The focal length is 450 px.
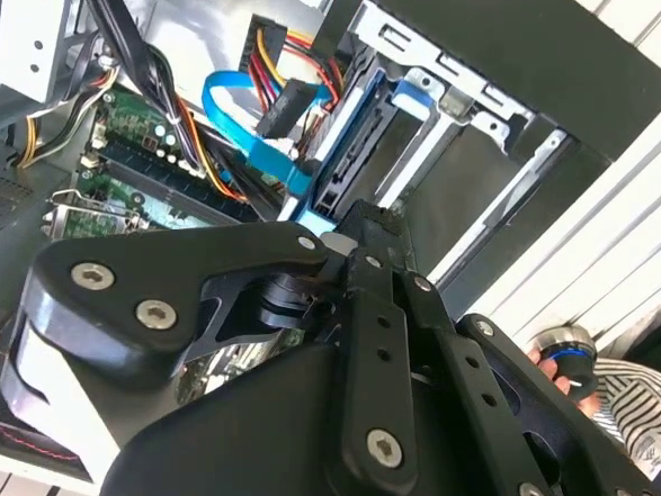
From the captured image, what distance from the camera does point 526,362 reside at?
11.2 cm

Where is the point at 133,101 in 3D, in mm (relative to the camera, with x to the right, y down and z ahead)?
(-151, -112, 343)

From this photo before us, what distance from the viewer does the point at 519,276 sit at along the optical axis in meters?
0.43

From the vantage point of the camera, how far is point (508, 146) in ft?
0.64

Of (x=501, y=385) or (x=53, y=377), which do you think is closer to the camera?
(x=53, y=377)

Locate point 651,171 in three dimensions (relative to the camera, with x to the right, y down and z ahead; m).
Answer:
(0.269, -0.064, 0.365)

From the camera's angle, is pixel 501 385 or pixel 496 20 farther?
pixel 496 20

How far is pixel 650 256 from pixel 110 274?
0.48 m

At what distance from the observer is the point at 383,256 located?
0.13 m

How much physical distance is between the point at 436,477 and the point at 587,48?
0.529 ft

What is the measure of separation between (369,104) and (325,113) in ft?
0.21

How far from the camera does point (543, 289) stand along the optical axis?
43.8 centimetres

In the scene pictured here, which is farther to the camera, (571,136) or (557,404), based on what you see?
(571,136)

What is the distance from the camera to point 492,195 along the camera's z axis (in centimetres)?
21.4

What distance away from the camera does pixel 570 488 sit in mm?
89

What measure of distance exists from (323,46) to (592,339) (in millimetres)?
448

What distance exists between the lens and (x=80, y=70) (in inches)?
10.42

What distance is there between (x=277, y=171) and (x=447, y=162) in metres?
0.20

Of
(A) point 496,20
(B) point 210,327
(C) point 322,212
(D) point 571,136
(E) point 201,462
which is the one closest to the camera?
(E) point 201,462

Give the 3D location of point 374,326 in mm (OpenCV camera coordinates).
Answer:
(9, 16, 92)

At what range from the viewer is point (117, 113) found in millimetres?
347

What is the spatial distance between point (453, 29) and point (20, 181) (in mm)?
347

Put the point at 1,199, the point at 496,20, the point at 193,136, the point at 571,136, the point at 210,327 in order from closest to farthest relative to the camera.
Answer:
the point at 210,327 → the point at 496,20 → the point at 571,136 → the point at 193,136 → the point at 1,199
